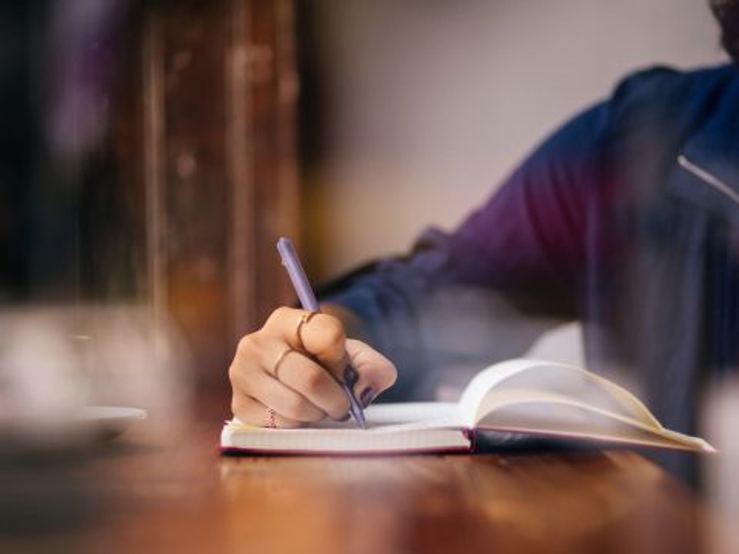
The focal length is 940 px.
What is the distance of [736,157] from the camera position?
1345 mm

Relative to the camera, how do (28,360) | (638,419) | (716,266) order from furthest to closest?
(716,266) → (28,360) → (638,419)

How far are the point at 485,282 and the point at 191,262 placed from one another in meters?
0.45

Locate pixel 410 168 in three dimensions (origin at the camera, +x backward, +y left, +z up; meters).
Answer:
(-1.44, -0.06, 0.17)

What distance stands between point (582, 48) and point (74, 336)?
33.5 inches

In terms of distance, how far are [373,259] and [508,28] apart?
407mm

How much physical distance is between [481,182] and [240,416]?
77 cm

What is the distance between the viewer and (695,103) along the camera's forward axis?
1393 mm

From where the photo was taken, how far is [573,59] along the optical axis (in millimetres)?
1433

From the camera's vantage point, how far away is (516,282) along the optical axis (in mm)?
1456

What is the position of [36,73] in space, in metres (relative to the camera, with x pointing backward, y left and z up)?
(-1.46, 0.51, 0.31)

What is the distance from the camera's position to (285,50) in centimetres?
143

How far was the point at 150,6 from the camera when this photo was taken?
145 centimetres

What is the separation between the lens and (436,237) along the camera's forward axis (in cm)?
143

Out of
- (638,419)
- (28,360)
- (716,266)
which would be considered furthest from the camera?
(716,266)

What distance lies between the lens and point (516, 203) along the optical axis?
4.70ft

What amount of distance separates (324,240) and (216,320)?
0.67 ft

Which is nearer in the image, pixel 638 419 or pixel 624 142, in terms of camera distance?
pixel 638 419

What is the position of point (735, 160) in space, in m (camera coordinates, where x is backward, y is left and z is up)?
(-1.34, -0.53, 0.17)

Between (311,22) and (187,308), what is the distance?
47cm

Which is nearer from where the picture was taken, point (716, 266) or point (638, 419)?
point (638, 419)

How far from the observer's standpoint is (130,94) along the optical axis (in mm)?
1443

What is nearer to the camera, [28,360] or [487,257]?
[28,360]
